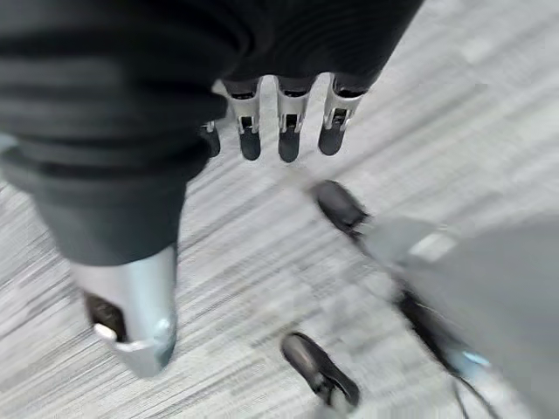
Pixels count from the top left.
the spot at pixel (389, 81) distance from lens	20.7 inches
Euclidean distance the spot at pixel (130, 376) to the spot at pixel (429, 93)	34.2 inches
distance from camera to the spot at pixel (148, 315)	3.5 inches
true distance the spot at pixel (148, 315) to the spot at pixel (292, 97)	4.7 inches
